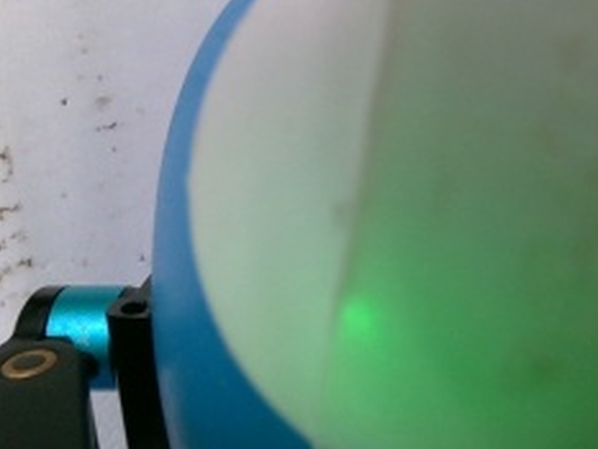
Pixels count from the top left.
Q: Checking: how far is the point at (32, 129) from my camera right now?
A: 223 mm
Q: Let me know the depth of the point at (16, 37).
A: 228 mm
Q: What's the depth to the point at (11, 32)?
A: 228 mm
Q: Measure the straight-line distance from the point at (11, 32) to the point at (47, 83).
A: 25 mm
Q: how far is it the point at (134, 114) to the point at (32, 129)
A: 40 mm
